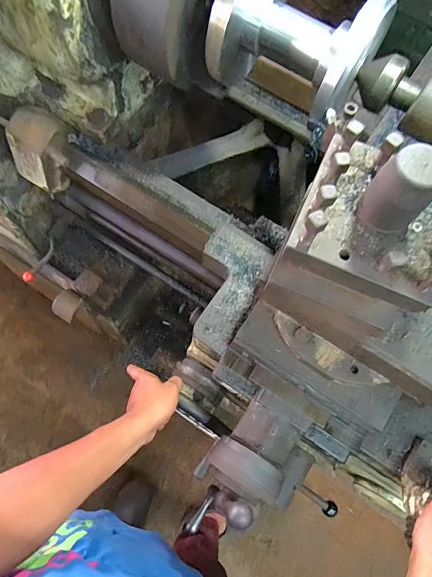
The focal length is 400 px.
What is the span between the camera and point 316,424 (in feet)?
1.710

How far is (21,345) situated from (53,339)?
122mm

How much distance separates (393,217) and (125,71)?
529mm

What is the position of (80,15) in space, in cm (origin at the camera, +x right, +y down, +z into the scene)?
(-17.8, -35.1, 54.3)

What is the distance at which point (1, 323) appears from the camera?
1420 mm

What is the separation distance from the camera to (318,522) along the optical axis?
1292mm

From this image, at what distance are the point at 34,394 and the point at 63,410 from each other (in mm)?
120

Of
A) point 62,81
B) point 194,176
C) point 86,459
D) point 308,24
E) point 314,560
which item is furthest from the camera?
point 314,560

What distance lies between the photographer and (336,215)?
38.4cm

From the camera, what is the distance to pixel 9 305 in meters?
1.427

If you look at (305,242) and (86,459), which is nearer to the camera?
(305,242)

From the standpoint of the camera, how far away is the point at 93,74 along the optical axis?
24.58 inches

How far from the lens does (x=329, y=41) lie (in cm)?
49.7

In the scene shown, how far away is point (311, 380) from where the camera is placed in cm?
51.2

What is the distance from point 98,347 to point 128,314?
0.311m

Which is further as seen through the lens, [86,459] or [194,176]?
[194,176]

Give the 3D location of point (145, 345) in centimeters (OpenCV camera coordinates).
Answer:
(-27.0, 22.2, 148.0)

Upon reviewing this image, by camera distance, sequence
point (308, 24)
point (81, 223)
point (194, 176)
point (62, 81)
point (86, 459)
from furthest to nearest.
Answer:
point (81, 223)
point (194, 176)
point (62, 81)
point (308, 24)
point (86, 459)

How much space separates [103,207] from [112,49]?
1.007ft

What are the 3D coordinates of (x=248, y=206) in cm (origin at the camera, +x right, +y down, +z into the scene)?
(8.6, -22.0, 112.4)

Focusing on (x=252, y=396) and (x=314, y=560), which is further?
(x=314, y=560)

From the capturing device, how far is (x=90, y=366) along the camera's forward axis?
142.1 centimetres

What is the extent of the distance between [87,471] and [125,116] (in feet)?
1.998
